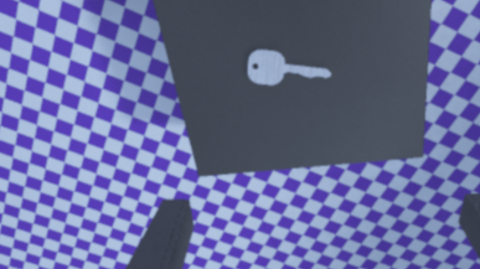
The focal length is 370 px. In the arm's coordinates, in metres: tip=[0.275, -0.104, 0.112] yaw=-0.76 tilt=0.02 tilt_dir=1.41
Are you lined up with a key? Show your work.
Key: pixel (278, 67)
Spot straight below the gripper: (303, 51)
Error right in the picture: about -0.016 m
Error up in the picture: about -0.008 m
Picture right, in the arm's axes = (cos(yaw), sin(yaw)) = (cos(-0.76), sin(-0.76)) = (0.725, -0.689)
Picture up, in the arm's axes = (-sin(yaw), cos(yaw)) = (0.689, 0.725)
Move = error right * picture right + error up * picture up = -0.016 * (0.725, -0.689) + (-0.008) * (0.689, 0.725) = (-0.017, 0.005) m
Goal = tip + move = (0.275, -0.104) + (-0.017, 0.005) = (0.258, -0.099) m
Length of the move = sqrt((-0.017)^2 + 0.005^2) = 0.018 m
Lined up (within 0.02 m)? 0.018 < 0.02, so yes
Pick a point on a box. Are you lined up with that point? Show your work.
Box: pixel (309, 22)
Spot straight below the gripper: (303, 51)
Error right in the picture: about 0.003 m
Error up in the picture: about 0.017 m
Picture right, in the arm's axes = (cos(yaw), sin(yaw)) = (cos(-0.76), sin(-0.76)) = (0.725, -0.689)
Picture up, in the arm's axes = (-sin(yaw), cos(yaw)) = (0.689, 0.725)
Move = error right * picture right + error up * picture up = 0.003 * (0.725, -0.689) + 0.017 * (0.689, 0.725) = (0.014, 0.010) m
Goal = tip + move = (0.275, -0.104) + (0.014, 0.010) = (0.289, -0.094) m
Length of the move = sqrt(0.014^2 + 0.010^2) = 0.017 m
Lined up (within 0.02 m)? 0.017 < 0.02, so yes
